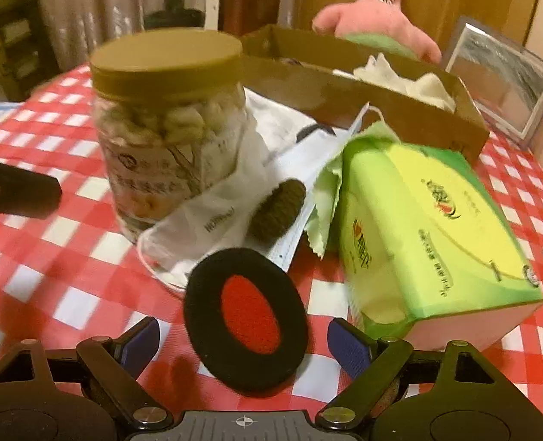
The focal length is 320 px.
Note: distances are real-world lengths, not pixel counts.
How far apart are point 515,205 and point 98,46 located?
2.07 m

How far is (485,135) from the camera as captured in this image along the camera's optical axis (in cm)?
30.1

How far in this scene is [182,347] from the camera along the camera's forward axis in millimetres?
172

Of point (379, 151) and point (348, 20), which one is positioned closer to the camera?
point (379, 151)

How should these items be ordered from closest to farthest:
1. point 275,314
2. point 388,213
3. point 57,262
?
point 388,213 < point 275,314 < point 57,262

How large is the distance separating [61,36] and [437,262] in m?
2.34

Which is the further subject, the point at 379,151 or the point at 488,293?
the point at 379,151

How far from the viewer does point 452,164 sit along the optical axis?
0.629ft

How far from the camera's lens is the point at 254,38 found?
43.0 cm

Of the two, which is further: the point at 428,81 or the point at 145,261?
the point at 428,81

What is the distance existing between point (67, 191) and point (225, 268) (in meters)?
0.18

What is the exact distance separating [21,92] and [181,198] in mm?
2170

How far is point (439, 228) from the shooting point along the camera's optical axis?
142 millimetres

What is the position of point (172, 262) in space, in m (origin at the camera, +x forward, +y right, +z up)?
(0.209, -0.067, -0.028)

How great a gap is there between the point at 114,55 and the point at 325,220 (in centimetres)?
16.3

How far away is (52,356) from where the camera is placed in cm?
6.9

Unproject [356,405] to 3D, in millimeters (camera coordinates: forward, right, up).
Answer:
(59, 19, -39)

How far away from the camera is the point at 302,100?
357mm

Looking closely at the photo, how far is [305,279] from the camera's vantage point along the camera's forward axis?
0.21 meters

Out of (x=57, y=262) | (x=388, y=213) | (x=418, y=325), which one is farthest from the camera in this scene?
(x=57, y=262)

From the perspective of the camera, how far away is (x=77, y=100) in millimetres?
372

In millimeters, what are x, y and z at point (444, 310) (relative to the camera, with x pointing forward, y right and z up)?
(114, 71, -35)

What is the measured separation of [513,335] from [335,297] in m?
0.16
